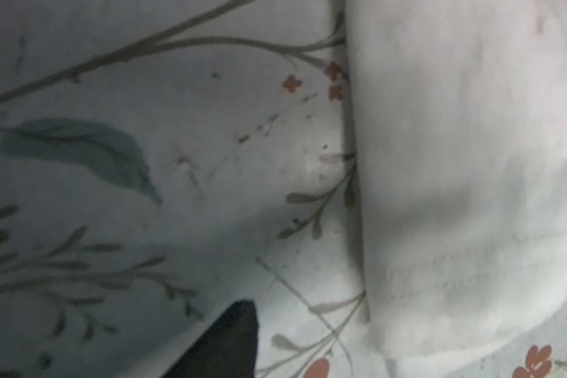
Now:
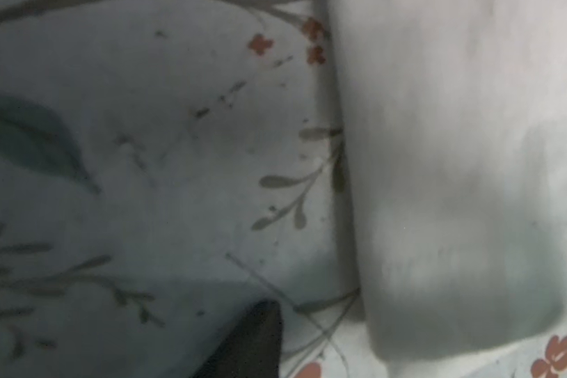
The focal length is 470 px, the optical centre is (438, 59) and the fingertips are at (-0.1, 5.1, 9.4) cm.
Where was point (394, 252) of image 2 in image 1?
[396, 259]
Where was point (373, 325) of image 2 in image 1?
[375, 325]
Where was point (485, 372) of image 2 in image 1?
[472, 376]
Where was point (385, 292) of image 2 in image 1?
[387, 294]
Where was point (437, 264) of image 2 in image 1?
[432, 270]
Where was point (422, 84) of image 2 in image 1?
[422, 118]
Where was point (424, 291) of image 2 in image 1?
[420, 294]
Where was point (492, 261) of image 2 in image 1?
[479, 269]
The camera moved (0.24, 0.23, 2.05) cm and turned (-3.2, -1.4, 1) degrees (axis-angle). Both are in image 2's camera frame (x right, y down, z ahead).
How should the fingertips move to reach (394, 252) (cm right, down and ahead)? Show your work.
In image 1: (396, 259)
Lens distortion: small, but non-square pixels can throw off triangulation
Depth by eye ≈ 9.6 cm
Right of the camera ≈ -0.9 cm
Down from the camera ≈ 3.7 cm
Offset = (right, down, depth) − fingertips = (-0.9, 3.7, 9.6) − (-0.1, 5.1, 9.4) = (-0.8, -1.4, 0.2) cm
Would the fingertips close on that exact spot? maybe
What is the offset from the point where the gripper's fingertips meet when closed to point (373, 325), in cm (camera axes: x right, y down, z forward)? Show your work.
In image 1: (375, 325)
Lens distortion: small, but non-square pixels can throw off triangulation
Depth by eye ≈ 10.0 cm
Right of the camera ≈ -1.4 cm
Down from the camera ≈ 5.3 cm
Offset = (right, down, depth) − fingertips = (-1.4, 5.3, 10.0) − (-0.1, 5.1, 9.4) = (-1.3, 0.2, 0.6) cm
Would the fingertips close on that exact spot? yes
